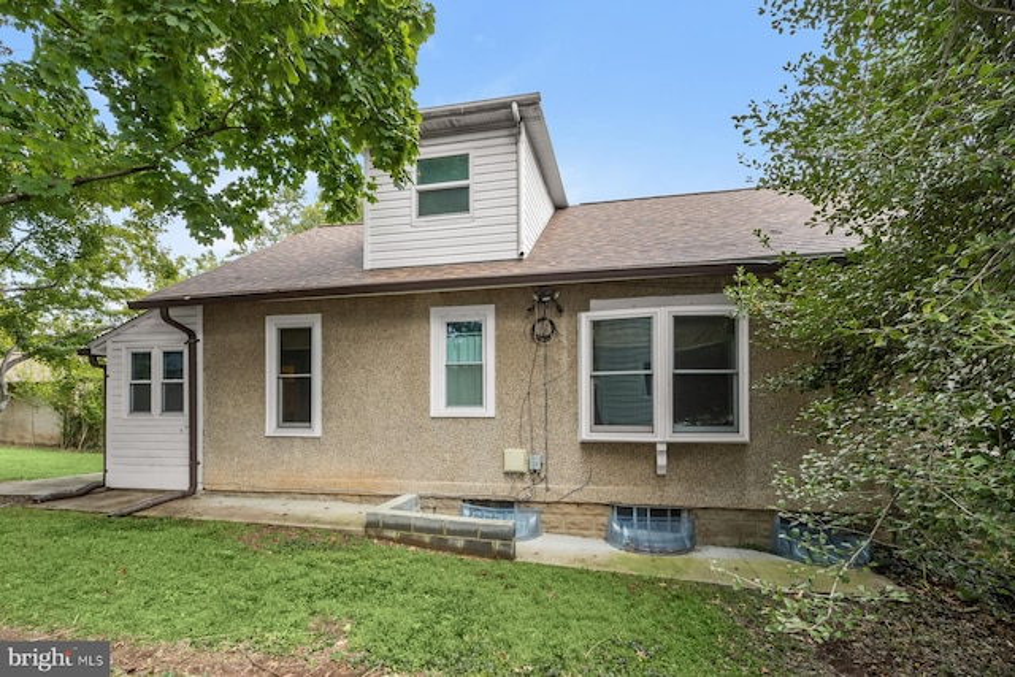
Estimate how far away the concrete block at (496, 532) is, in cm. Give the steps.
Opposite edges: (480, 529), (515, 532)
Real span ≈ 37.2 cm
Span in pixels = √((515 - 480)² + (532 - 529)²) = 35 px
Focal length ≈ 450 px
Depth = focal length · real span / span in pixels = 450 · 37.2 / 35 = 478.3 cm
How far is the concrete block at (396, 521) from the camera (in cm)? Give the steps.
Opposite edges: (382, 515), (415, 517)
Real span ≈ 37.5 cm
Span in pixels = √((415 - 382)² + (517 - 515)²) = 33 px
Depth = focal length · real span / span in pixels = 450 · 37.5 / 33 = 511.4 cm
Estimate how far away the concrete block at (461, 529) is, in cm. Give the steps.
Opposite edges: (444, 525), (478, 529)
Real span ≈ 37.1 cm
Span in pixels = √((478 - 444)² + (529 - 525)²) = 34 px
Depth = focal length · real span / span in pixels = 450 · 37.1 / 34 = 491.0 cm
